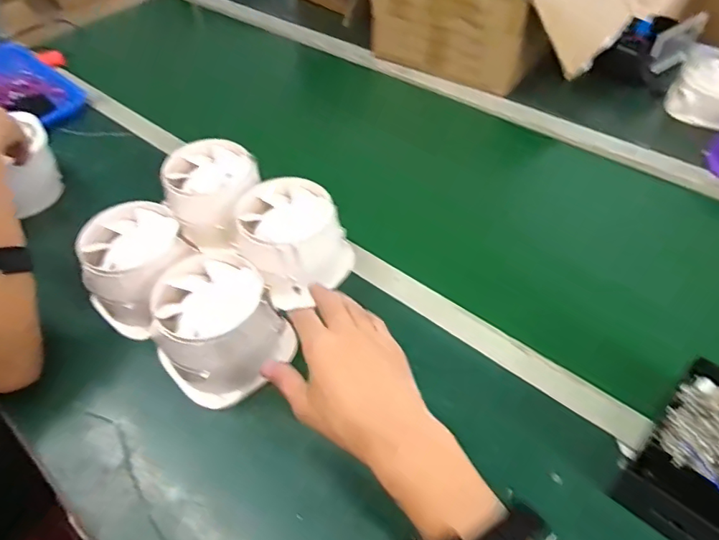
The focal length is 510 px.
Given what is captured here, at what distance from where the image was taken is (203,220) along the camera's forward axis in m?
0.661

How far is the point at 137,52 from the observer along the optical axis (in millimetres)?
1334

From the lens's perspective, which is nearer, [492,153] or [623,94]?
[623,94]

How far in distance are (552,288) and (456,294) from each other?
0.653ft

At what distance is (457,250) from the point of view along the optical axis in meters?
1.149

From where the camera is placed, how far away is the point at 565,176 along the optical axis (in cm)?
103.2

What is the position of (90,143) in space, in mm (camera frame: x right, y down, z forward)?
(-473, -223, 874)

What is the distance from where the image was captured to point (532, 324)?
1.091 m

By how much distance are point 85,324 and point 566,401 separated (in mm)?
565

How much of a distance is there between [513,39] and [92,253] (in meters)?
0.742

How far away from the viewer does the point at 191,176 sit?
2.256ft

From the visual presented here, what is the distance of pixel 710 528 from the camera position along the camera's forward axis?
0.413 metres

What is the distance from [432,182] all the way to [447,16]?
0.355 metres

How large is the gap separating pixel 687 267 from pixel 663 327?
0.115m

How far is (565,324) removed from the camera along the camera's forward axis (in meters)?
1.062

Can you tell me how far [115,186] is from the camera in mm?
844

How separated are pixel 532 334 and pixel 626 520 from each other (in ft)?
2.165

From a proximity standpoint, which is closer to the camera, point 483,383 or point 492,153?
point 483,383

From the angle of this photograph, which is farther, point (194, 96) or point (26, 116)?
point (194, 96)

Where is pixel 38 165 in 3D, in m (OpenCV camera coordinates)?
(-0.476, -0.155, 0.732)

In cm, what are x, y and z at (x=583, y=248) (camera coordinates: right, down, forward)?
(44.5, -4.2, 103.8)

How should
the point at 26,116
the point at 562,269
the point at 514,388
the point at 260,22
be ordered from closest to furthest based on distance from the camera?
1. the point at 514,388
2. the point at 26,116
3. the point at 562,269
4. the point at 260,22

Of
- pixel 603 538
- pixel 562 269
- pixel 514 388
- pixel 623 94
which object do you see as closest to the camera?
pixel 603 538
